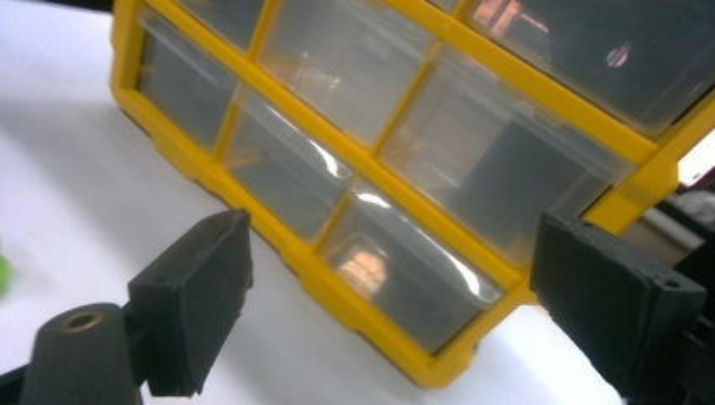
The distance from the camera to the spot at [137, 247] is twenty-five centimetres.
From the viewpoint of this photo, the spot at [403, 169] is twenty-four centimetres away.
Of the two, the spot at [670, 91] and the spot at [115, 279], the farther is the spot at [115, 279].
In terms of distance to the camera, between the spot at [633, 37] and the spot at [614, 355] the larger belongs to the spot at [633, 37].
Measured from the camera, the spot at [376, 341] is twenty-seven centimetres away.
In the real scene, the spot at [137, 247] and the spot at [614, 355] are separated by twenty-seven centimetres, point to point.
